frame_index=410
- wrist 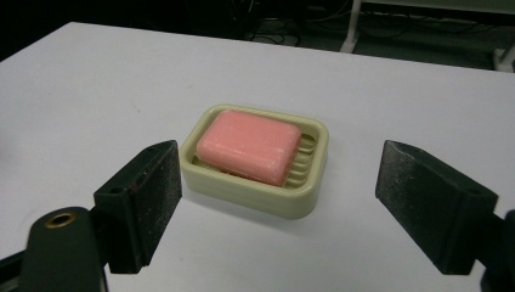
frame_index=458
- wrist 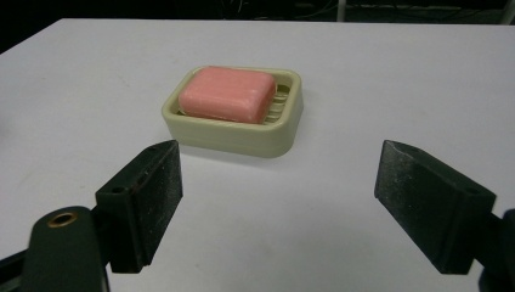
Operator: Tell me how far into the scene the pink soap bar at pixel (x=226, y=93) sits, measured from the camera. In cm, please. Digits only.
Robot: 22.5
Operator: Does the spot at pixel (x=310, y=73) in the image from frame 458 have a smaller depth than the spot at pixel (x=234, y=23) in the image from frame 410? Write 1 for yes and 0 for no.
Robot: 1
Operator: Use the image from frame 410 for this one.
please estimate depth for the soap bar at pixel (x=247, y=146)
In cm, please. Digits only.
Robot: 21.0
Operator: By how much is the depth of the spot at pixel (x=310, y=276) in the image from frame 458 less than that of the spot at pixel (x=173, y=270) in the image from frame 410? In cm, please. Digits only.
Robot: 3.4
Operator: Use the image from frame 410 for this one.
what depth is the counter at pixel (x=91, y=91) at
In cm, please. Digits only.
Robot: 36.2
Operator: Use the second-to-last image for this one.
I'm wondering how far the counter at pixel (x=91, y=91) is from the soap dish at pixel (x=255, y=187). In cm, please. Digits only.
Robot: 29.9
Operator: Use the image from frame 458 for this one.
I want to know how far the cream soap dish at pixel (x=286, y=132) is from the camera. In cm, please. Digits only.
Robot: 21.7
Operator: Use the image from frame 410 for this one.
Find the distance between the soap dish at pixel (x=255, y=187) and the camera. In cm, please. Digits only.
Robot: 20.0
